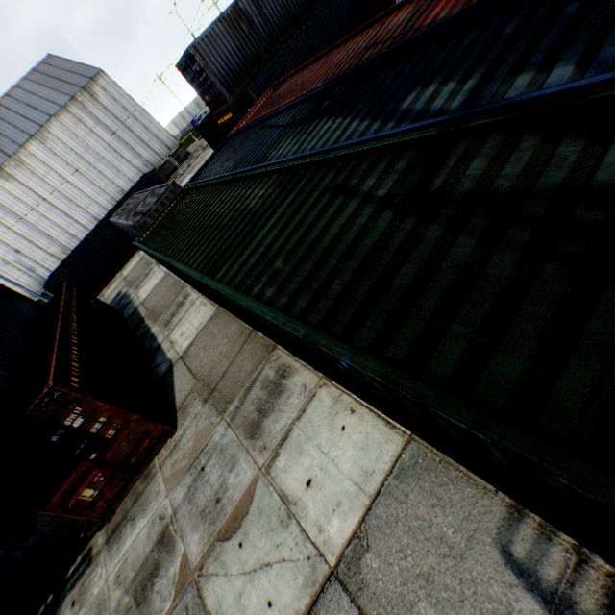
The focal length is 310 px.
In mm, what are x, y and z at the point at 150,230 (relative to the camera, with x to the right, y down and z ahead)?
(-5237, -2579, 10250)

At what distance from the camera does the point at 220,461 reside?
6512 millimetres

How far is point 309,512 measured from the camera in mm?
4781

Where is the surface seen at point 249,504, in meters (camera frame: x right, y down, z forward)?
(-1.04, 3.53, 5.50)

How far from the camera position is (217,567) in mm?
5184

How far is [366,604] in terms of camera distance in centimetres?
374

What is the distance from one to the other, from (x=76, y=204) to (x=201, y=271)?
1474 inches

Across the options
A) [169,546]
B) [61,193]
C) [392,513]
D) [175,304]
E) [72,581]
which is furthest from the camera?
[61,193]

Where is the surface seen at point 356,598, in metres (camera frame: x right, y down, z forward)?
(0.62, 3.62, 3.83)

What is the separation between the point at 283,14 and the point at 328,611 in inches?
999

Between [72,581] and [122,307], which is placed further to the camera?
[122,307]

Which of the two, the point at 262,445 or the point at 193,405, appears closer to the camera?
the point at 262,445

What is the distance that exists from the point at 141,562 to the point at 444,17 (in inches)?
454

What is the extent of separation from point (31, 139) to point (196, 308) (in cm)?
3471

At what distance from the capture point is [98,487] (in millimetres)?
7273

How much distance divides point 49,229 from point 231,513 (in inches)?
1530

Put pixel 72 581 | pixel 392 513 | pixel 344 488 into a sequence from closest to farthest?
pixel 392 513 < pixel 344 488 < pixel 72 581

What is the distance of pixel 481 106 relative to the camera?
9.41ft

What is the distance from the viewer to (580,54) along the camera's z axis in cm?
265

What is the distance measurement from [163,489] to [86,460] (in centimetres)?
186

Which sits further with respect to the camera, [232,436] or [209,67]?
[209,67]

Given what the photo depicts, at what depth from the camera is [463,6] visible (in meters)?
4.88

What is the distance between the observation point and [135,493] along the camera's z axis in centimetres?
763
